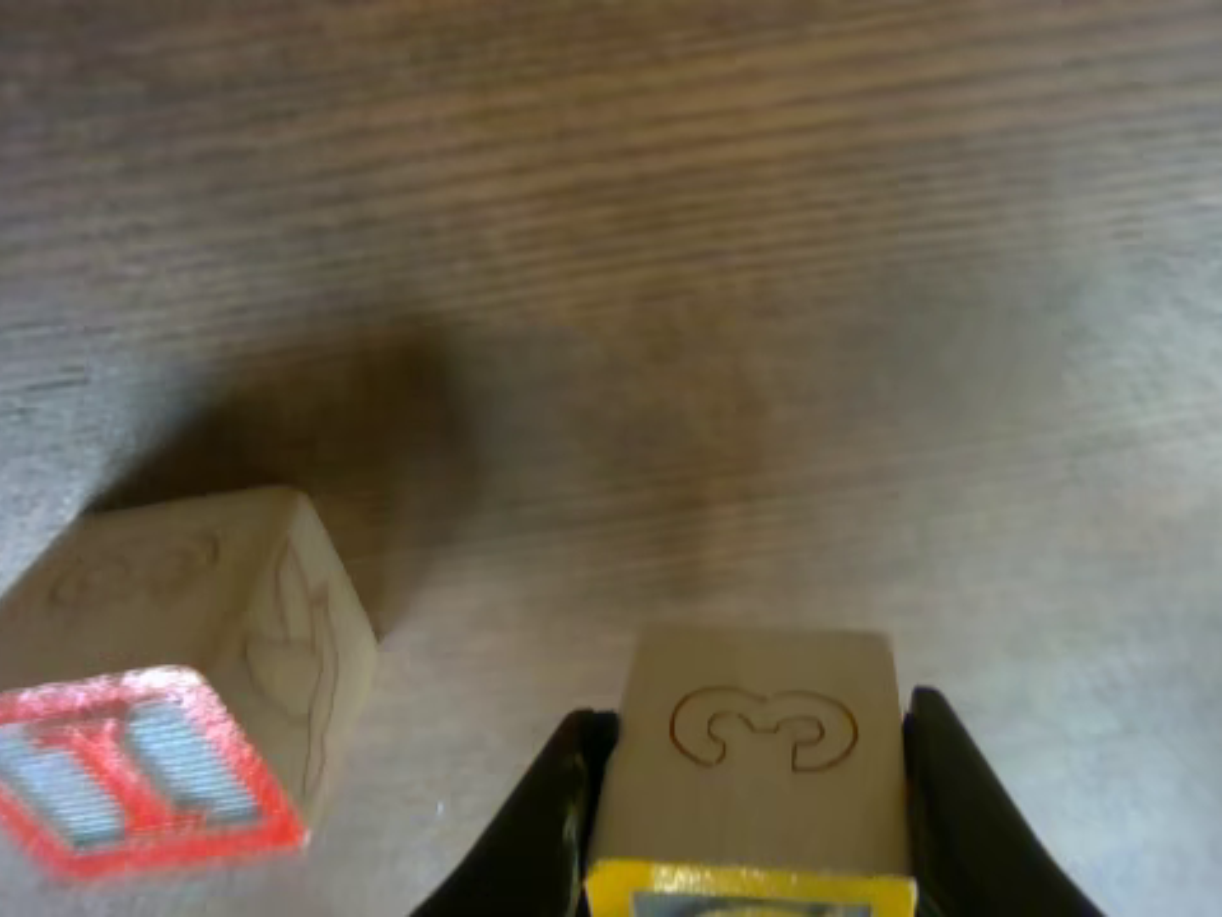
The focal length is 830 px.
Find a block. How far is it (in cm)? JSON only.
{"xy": [143, 699], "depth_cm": 7.9}
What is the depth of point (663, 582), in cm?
11.8
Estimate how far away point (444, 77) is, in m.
0.079
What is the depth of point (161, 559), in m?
0.092
